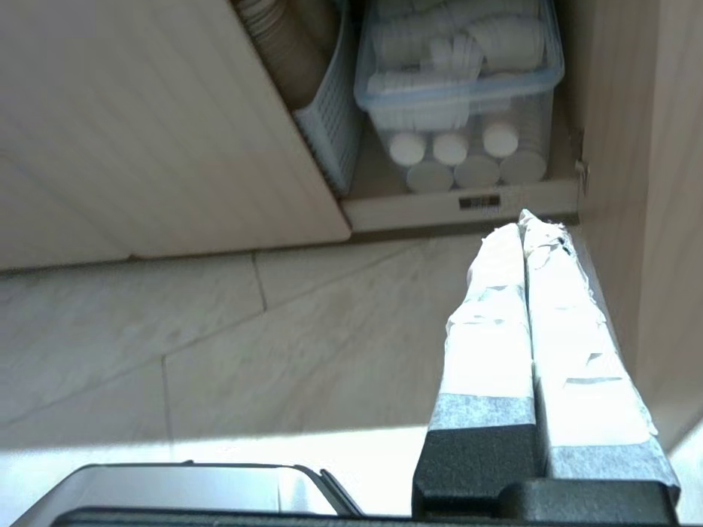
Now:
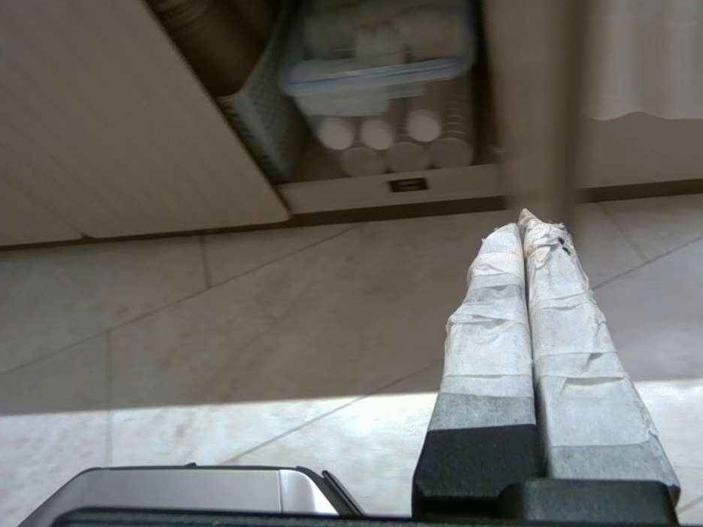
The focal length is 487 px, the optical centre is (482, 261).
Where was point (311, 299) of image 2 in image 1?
[377, 321]
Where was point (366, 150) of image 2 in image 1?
[435, 165]
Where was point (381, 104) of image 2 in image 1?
[461, 118]
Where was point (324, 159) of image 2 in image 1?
[383, 175]
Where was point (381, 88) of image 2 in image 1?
[463, 101]
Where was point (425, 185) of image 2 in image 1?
[498, 202]
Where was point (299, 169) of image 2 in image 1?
[353, 185]
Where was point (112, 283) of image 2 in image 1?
[162, 304]
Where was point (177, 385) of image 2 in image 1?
[241, 415]
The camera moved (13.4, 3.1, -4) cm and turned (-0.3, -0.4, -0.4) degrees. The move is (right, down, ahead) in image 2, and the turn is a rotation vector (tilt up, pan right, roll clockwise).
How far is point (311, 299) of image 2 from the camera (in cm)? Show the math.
In image 1: (377, 321)
Lens distortion: small
Corrected for the turn = (377, 321) rotated by (0.3, 0.4, 0.4) degrees = (380, 318)
Disparity in x = 380 - 311 = 69 px
Pixels from centre = 380 - 482 = -102 px
Depth = (focal length × move right - pixels from centre × move ahead) / disparity = (487 × 13.4 - (-102) × (-4)) / 69 = (6525.8 - 408) / 69 = 6117.8 / 69 = 88.7 cm
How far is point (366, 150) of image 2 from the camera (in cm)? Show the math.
In image 1: (435, 165)
Lens distortion: small
Corrected for the turn = (435, 165) rotated by (0.3, 0.4, 0.4) degrees = (439, 162)
Disparity in x = 439 - 366 = 73 px
Pixels from centre = 439 - 482 = -43 px
Depth = (focal length × move right - pixels from centre × move ahead) / disparity = (487 × 13.4 - (-43) × (-4)) / 73 = (6525.8 - 172) / 73 = 6353.8 / 73 = 87.0 cm
